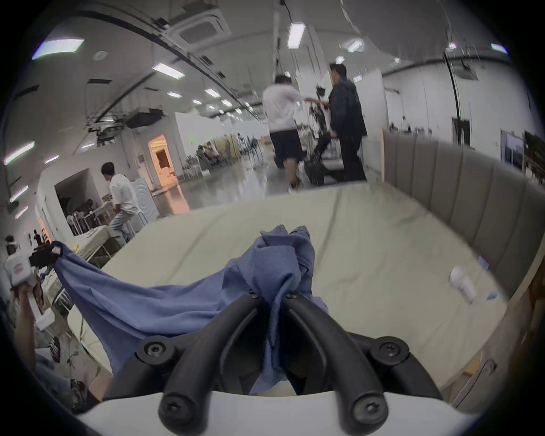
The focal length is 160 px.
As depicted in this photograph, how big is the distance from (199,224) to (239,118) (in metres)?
7.30

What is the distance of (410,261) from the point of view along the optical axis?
38.6 cm

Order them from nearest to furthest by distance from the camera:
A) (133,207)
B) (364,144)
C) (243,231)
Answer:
1. (243,231)
2. (133,207)
3. (364,144)

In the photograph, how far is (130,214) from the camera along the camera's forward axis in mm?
1592

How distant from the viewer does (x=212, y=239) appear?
0.74 meters

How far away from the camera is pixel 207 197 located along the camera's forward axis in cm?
316.0

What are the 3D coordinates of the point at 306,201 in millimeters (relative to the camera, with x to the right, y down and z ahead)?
(202, -99, 925)

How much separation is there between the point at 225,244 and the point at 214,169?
6.75 meters

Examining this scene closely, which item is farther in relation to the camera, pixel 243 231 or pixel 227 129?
pixel 227 129

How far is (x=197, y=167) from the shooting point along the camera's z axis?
6.00 metres

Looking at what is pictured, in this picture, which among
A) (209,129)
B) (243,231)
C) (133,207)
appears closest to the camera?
(243,231)

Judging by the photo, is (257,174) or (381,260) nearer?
(381,260)

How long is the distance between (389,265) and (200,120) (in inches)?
338.44

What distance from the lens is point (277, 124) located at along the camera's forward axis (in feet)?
6.51

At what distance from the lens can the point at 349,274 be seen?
1.393ft

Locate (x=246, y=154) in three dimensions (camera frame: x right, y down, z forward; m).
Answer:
(-1.199, -2.912, 6.987)

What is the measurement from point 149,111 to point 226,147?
12.935 feet

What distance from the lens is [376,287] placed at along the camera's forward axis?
0.36m

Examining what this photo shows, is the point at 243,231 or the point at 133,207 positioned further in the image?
the point at 133,207

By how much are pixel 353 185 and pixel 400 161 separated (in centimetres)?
37.0

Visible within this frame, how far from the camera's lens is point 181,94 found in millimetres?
5346

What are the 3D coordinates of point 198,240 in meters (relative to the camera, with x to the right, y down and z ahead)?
(-0.371, 0.112, 0.758)

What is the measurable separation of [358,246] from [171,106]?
353.94 inches
